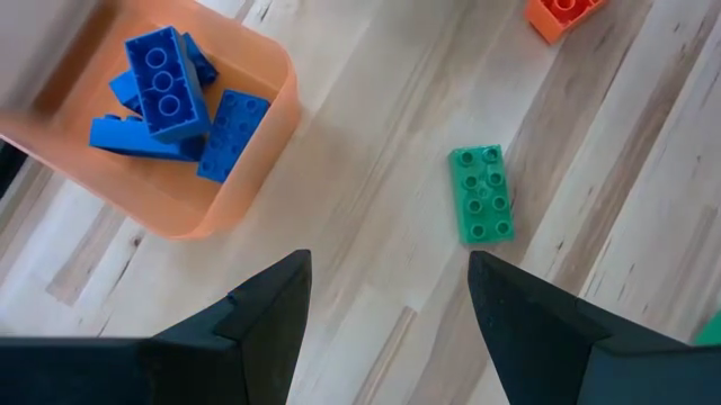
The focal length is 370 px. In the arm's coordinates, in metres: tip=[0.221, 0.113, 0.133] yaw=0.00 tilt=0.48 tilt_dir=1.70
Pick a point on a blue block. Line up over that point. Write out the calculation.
Blue block: pixel (241, 108)
Going straight down, the gripper lands at: (392, 260)
Gap right in the image ≈ -0.102 m
Gap up in the image ≈ 0.103 m
Image right, in the arm's axes = (cos(yaw), sin(yaw)) = (cos(0.00), sin(0.00)) = (1.000, 0.000)
Image up, in the arm's axes = (-sin(yaw), cos(yaw)) = (0.000, 1.000)
Move = gap right * image right + gap up * image up = -0.102 * (1.000, 0.000) + 0.103 * (0.000, 1.000) = (-0.102, 0.103) m
Goal = tip + move = (0.221, 0.113) + (-0.102, 0.103) = (0.119, 0.216) m
Length of the move = sqrt((-0.102)^2 + 0.103^2) = 0.145 m
Already lined up (within 0.02 m)? 0.145 >= 0.02, so no
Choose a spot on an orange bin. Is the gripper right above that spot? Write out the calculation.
Orange bin: pixel (186, 206)
Going straight down, the gripper lands at: (392, 260)
Gap right in the image ≈ -0.150 m
Gap up in the image ≈ 0.039 m
Image right, in the arm's axes = (cos(yaw), sin(yaw)) = (cos(0.00), sin(0.00)) = (1.000, 0.000)
Image up, in the arm's axes = (-sin(yaw), cos(yaw)) = (0.000, 1.000)
Move = gap right * image right + gap up * image up = -0.150 * (1.000, 0.000) + 0.039 * (0.000, 1.000) = (-0.150, 0.039) m
Goal = tip + move = (0.221, 0.113) + (-0.150, 0.039) = (0.071, 0.152) m
Length of the move = sqrt((-0.150)^2 + 0.039^2) = 0.155 m
Lined up (within 0.02 m)? 0.155 >= 0.02, so no
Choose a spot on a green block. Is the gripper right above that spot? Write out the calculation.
Green block: pixel (477, 162)
Going straight down, the gripper lands at: (392, 260)
Gap right in the image ≈ 0.055 m
Gap up in the image ≈ 0.064 m
Image right, in the arm's axes = (cos(yaw), sin(yaw)) = (cos(0.00), sin(0.00)) = (1.000, 0.000)
Image up, in the arm's axes = (-sin(yaw), cos(yaw)) = (0.000, 1.000)
Move = gap right * image right + gap up * image up = 0.055 * (1.000, 0.000) + 0.064 * (0.000, 1.000) = (0.055, 0.064) m
Goal = tip + move = (0.221, 0.113) + (0.055, 0.064) = (0.276, 0.177) m
Length of the move = sqrt(0.055^2 + 0.064^2) = 0.084 m
Lined up (within 0.02 m)? 0.084 >= 0.02, so no
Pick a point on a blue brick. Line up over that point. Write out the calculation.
Blue brick: pixel (174, 107)
Going straight down, the gripper lands at: (392, 260)
Gap right in the image ≈ -0.135 m
Gap up in the image ≈ 0.094 m
Image right, in the arm's axes = (cos(yaw), sin(yaw)) = (cos(0.00), sin(0.00)) = (1.000, 0.000)
Image up, in the arm's axes = (-sin(yaw), cos(yaw)) = (0.000, 1.000)
Move = gap right * image right + gap up * image up = -0.135 * (1.000, 0.000) + 0.094 * (0.000, 1.000) = (-0.135, 0.094) m
Goal = tip + move = (0.221, 0.113) + (-0.135, 0.094) = (0.086, 0.207) m
Length of the move = sqrt((-0.135)^2 + 0.094^2) = 0.165 m
Already lined up (within 0.02 m)? 0.165 >= 0.02, so no
